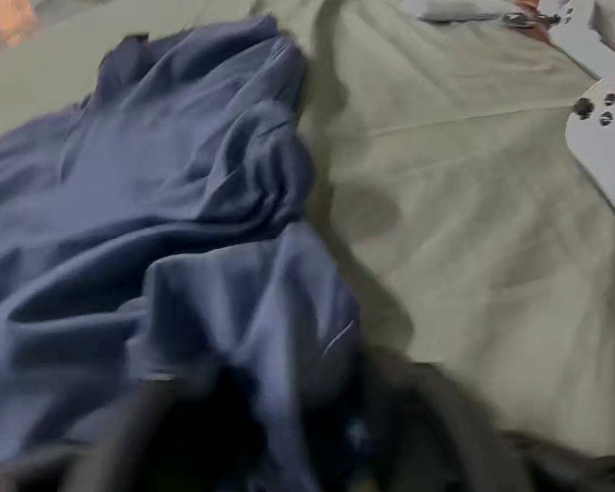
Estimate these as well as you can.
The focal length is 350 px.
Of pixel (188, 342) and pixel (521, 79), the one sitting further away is pixel (521, 79).
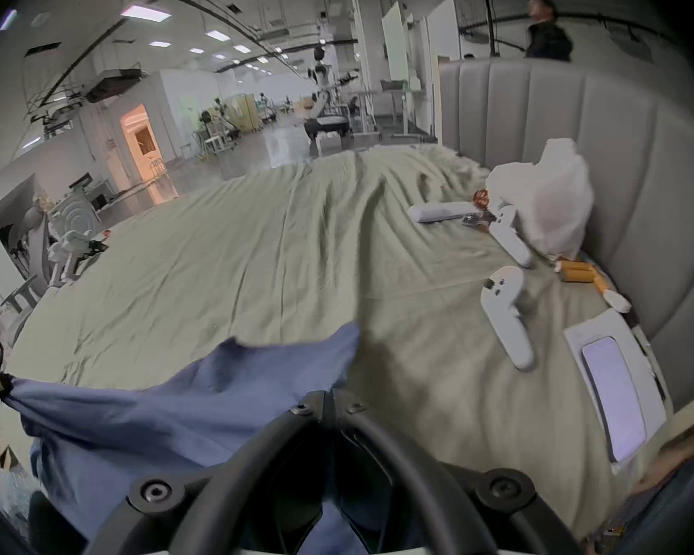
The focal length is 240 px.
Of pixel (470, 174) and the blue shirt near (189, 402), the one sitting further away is pixel (470, 174).
